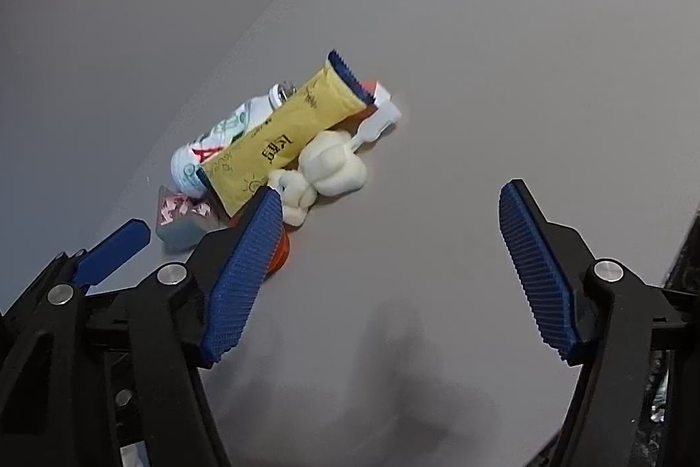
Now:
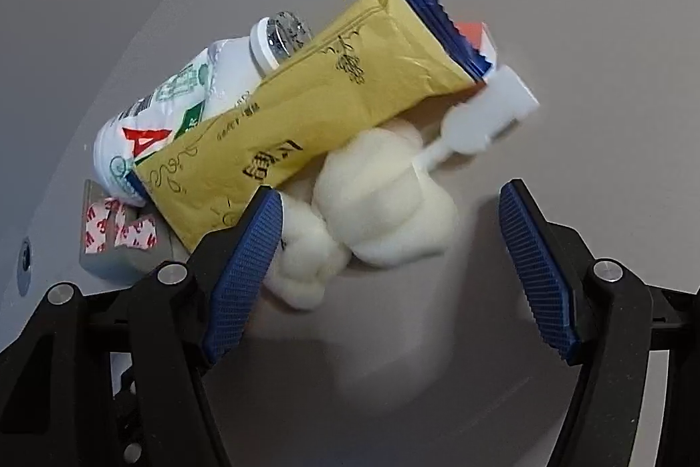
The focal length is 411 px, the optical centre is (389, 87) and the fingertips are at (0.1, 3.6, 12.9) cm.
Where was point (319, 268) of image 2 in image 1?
[300, 197]
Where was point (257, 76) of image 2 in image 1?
[271, 111]
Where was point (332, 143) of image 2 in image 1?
[305, 138]
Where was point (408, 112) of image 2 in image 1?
[341, 123]
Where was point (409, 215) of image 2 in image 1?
[340, 167]
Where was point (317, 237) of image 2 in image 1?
[299, 180]
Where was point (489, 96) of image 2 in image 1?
[378, 114]
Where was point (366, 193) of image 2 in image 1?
[318, 154]
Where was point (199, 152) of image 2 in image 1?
[240, 147]
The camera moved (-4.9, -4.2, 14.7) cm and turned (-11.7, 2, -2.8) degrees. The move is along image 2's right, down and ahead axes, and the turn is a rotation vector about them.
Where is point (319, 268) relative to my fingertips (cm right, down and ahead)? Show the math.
In image 1: (300, 197)
Lens distortion: large, but it mostly cancels out here
Corrected for the turn = (300, 197) rotated by (11.7, -2, 2.8) degrees = (285, 106)
Parallax in y = 106 - 268 = -162 px
Pixels from centre = 106 - 87 = 19 px
Depth = (focal length * move down - pixels from centre * move ahead) / parallax = (411 * (-4.2) - 19 * 14.7) / (-162) = (-1726.2 - 279.3) / (-162) = -2005.5 / (-162) = 12.4 cm
Right of the camera ≈ -2.3 cm
Down from the camera ≈ 5.9 cm
Offset = (right, down, depth) - fingertips = (-2.3, 5.9, 12.4) - (0.1, 3.6, 12.9) = (-2.4, 2.3, -0.5) cm
Is that point where the fingertips would close? no
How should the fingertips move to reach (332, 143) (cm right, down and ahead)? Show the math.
In image 1: (305, 138)
Lens distortion: small
Corrected for the turn = (305, 138) rotated by (11.7, -2, 2.8) degrees = (290, 49)
Parallax in y = 49 - 143 = -94 px
Pixels from centre = 49 - 87 = -38 px
Depth = (focal length * move down - pixels from centre * move ahead) / parallax = (411 * (-4.2) - (-38) * 14.7) / (-94) = (-1726.2 - (-558.6)) / (-94) = -1167.6 / (-94) = 12.4 cm
Right of the camera = (x - centre x) * depth / focal length = (332 - 389) * 12.4 / 411 = -1.7 cm
Down from the camera = (y - centre y) * depth / focal length = (143 - 87) * 12.4 / 411 = 1.7 cm
Offset = (right, down, depth) - fingertips = (-1.7, 1.7, 12.4) - (0.1, 3.6, 12.9) = (-1.8, -1.9, -0.5) cm
Is that point where the fingertips would close? no
